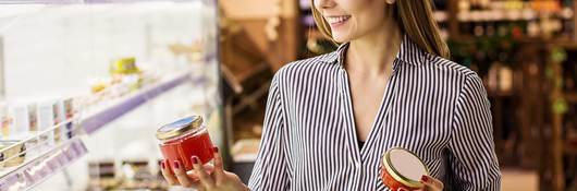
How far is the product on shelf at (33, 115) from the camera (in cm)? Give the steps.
Edges: (32, 103), (34, 131)
True span ≈ 5.6 cm
Span in the image = √((34 − 32)² + (131 − 103)²) = 28 px
Focal length ≈ 940 px
Depth = focal length × true span ÷ span in the image = 940 × 5.6 ÷ 28 = 188.0 cm
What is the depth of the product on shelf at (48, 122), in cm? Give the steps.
Edges: (48, 100), (48, 144)
True span ≈ 9.1 cm
Span in the image = 144 − 100 = 44 px
Depth = focal length × true span ÷ span in the image = 940 × 9.1 ÷ 44 = 194.4 cm
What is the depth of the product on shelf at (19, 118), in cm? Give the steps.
Edges: (19, 103), (21, 134)
True span ≈ 6.1 cm
Span in the image = √((21 − 19)² + (134 − 103)²) = 31 px
Depth = focal length × true span ÷ span in the image = 940 × 6.1 ÷ 31 = 185.0 cm
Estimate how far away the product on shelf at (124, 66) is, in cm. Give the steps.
Edges: (110, 71), (138, 68)
True span ≈ 8.5 cm
Span in the image = √((138 − 110)² + (71 − 68)²) = 28 px
Depth = focal length × true span ÷ span in the image = 940 × 8.5 ÷ 28 = 285.4 cm
